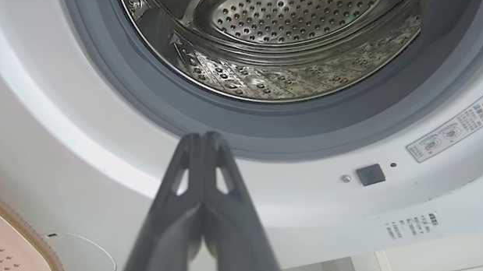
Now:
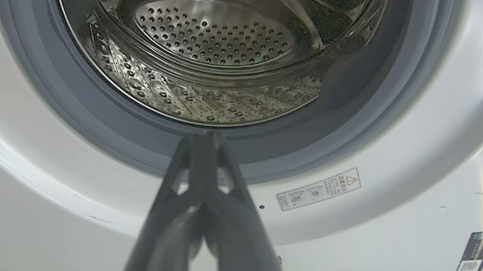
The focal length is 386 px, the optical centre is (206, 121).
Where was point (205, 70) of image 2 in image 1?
[297, 49]
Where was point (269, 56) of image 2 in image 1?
[360, 11]
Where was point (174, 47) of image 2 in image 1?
[258, 38]
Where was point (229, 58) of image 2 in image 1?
[317, 28]
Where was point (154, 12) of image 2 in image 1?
[228, 11]
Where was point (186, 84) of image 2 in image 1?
[281, 69]
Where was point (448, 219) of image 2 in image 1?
out of view
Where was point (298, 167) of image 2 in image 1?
[419, 110]
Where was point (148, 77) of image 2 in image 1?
[242, 74]
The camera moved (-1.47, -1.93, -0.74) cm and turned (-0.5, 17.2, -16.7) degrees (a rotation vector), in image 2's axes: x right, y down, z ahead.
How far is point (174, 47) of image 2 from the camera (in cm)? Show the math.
Match in image 1: (258, 38)
Lens distortion: small
Corrected for the turn = (258, 38) rotated by (0.5, -17.2, 16.7) degrees = (165, 36)
Shift in y = 36 - 47 = -11 px
Pixels from centre = 36 - 121 = -85 px
Depth = (focal length × move down - pixels from centre × move ahead) / shift = (386 × (-1.93) - (-85) × (-0.74)) / (-11) = (-744.98 - 62.9) / (-11) = -807.88 / (-11) = 73.4 cm
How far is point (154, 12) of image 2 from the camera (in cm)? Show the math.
Match in image 1: (228, 11)
Lens distortion: small
Corrected for the turn = (228, 11) rotated by (0.5, -17.2, 16.7) degrees = (144, 0)
Shift in y = 0 - 12 = -12 px
Pixels from centre = 0 - 121 = -121 px
Depth = (focal length × move down - pixels from centre × move ahead) / shift = (386 × (-1.93) - (-121) × (-0.74)) / (-12) = (-744.98 - 89.54) / (-12) = -834.52 / (-12) = 69.5 cm
